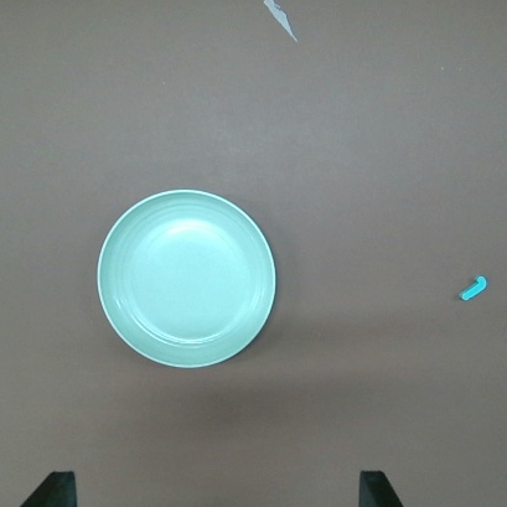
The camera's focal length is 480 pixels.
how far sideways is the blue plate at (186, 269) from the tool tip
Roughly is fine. left: 6 cm
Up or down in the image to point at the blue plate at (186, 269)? up
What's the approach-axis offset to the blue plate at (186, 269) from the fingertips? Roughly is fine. approx. 39 cm
